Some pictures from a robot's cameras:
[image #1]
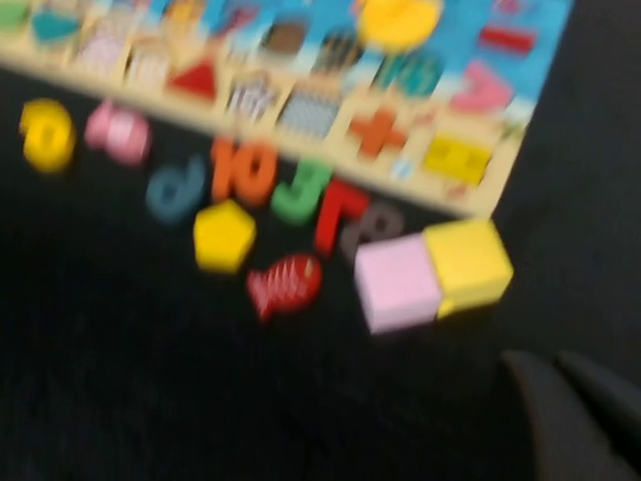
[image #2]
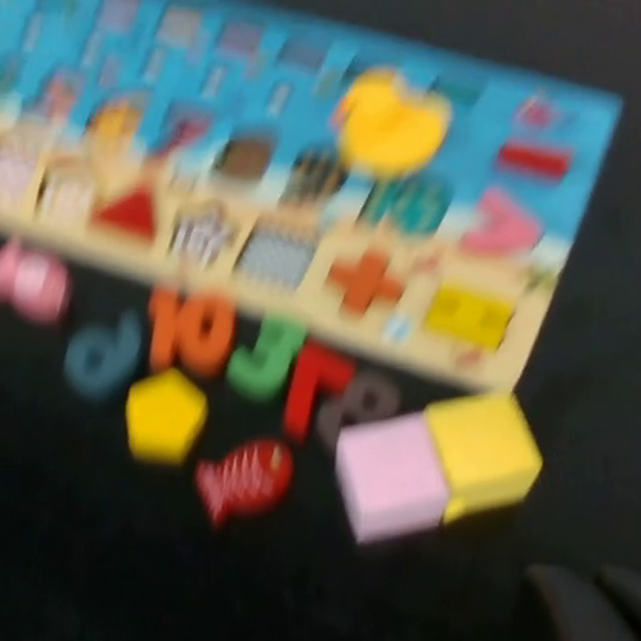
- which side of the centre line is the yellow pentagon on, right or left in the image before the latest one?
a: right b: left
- b: left
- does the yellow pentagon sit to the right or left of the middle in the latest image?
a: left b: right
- a: left
